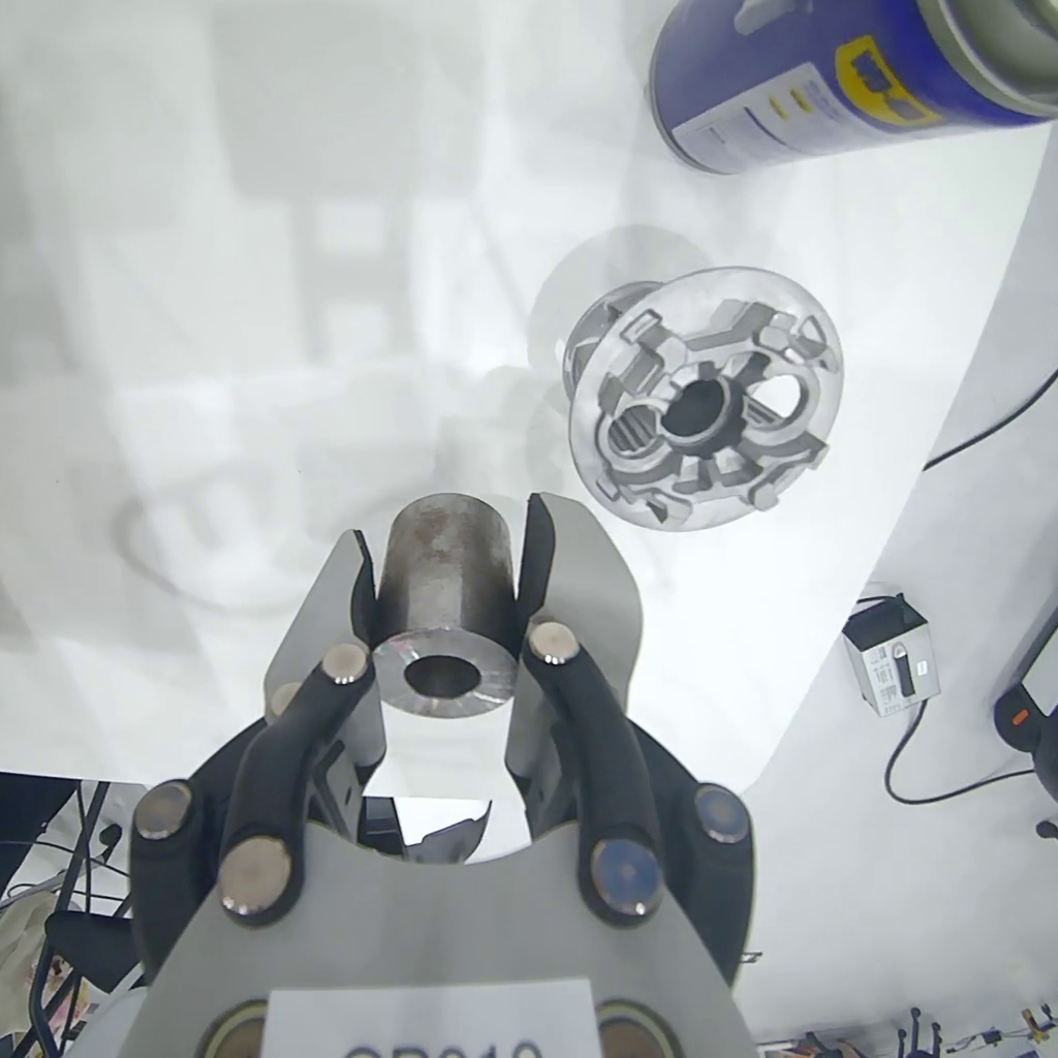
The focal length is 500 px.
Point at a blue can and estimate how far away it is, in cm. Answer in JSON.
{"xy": [789, 63], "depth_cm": 6.8}
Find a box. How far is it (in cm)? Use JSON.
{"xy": [890, 647], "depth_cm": 81.0}
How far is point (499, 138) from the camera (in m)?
0.13
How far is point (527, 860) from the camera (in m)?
0.06
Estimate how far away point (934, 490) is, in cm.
75.8
